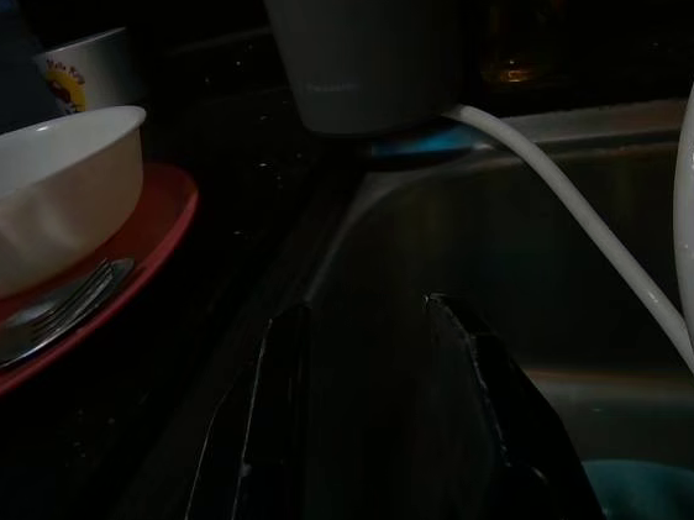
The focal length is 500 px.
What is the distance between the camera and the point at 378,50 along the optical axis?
0.260 meters

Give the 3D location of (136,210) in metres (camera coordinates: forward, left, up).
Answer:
(0.233, 0.100, 0.024)

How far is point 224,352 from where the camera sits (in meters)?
0.177

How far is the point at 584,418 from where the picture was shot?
0.329 metres

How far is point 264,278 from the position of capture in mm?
210

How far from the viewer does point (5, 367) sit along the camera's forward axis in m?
0.161

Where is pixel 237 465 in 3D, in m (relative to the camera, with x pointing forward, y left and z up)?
(0.064, 0.014, -0.026)

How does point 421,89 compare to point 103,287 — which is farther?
point 421,89

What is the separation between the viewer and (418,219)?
0.969 ft

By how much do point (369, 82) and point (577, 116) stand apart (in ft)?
0.401

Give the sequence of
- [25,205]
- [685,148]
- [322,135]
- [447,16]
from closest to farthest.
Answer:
[685,148], [25,205], [447,16], [322,135]

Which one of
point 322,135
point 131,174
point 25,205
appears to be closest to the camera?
point 25,205

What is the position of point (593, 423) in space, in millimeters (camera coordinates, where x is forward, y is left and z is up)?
(326, -156, -103)

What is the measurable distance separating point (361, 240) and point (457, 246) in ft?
0.215

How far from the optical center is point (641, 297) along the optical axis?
0.811 feet

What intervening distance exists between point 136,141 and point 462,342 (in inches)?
7.40

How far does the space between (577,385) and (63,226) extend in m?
0.315

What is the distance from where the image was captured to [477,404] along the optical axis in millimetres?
75

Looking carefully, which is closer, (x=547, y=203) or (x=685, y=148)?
(x=685, y=148)

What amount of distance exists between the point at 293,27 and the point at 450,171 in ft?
0.398

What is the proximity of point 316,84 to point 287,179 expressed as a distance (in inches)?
2.47

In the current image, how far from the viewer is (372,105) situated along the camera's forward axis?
27.6cm

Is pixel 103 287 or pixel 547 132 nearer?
pixel 103 287
